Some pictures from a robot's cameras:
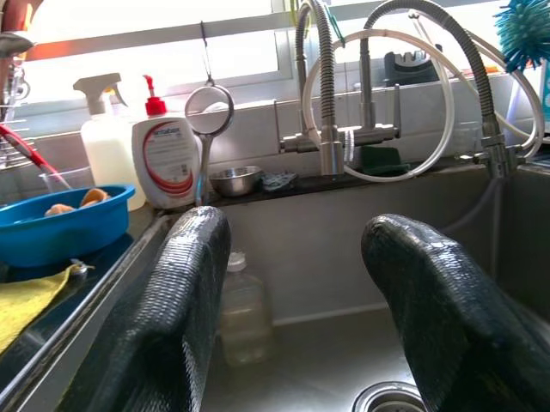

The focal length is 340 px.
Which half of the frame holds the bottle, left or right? Left
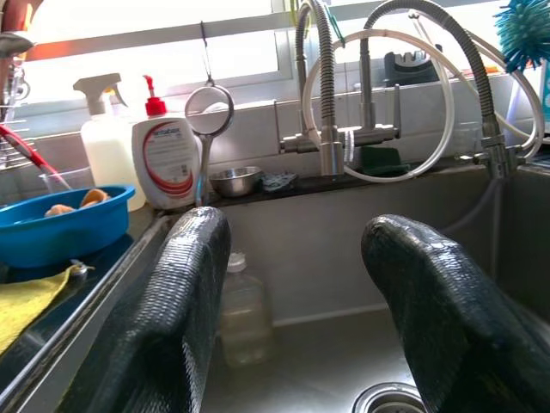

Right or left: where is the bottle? Left
